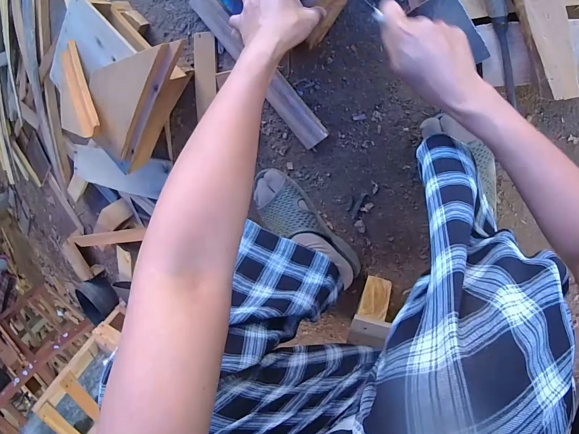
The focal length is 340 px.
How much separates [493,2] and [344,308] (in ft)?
1.94

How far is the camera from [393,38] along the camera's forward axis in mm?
290

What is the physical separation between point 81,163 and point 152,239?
0.69 meters

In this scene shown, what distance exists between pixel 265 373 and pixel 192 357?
218 millimetres

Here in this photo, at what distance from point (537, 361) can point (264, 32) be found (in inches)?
12.79

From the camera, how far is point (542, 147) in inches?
9.31

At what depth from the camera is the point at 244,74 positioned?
0.26 metres

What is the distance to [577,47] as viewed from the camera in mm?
262

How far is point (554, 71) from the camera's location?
261 mm

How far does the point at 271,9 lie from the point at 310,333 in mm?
651

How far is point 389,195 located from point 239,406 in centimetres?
37.0

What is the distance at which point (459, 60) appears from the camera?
274 mm

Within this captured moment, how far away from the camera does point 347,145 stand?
1.637ft

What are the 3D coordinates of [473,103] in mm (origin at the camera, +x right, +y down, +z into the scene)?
(164, -101, 262)

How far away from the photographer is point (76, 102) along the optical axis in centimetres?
44.4

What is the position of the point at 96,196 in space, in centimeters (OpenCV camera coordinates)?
(-54.2, -4.2, 84.1)

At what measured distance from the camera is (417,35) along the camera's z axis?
273 mm

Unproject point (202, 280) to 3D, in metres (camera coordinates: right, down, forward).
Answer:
(-0.057, 0.042, 0.215)
